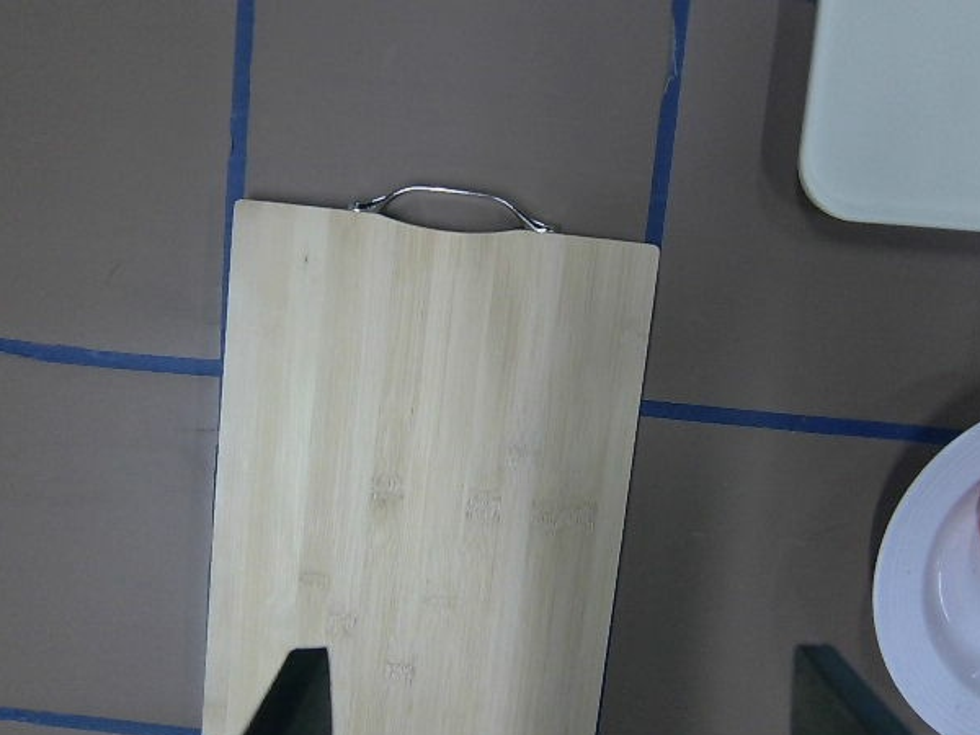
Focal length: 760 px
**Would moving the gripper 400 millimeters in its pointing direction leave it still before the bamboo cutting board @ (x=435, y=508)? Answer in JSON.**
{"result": false}

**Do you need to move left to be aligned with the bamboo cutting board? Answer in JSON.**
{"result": true}

